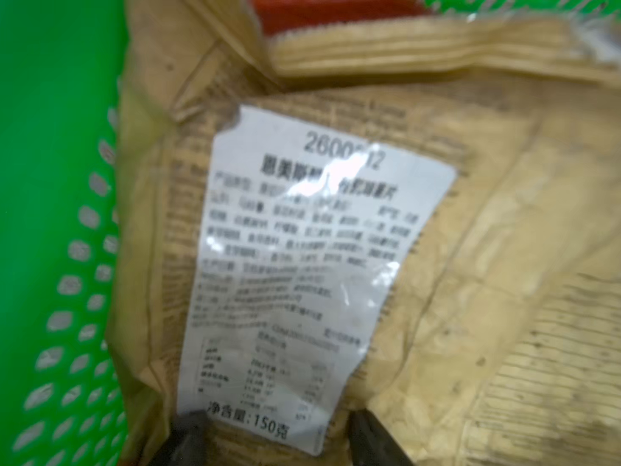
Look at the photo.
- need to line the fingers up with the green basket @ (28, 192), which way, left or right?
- left
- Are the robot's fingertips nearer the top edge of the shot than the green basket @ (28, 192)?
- no
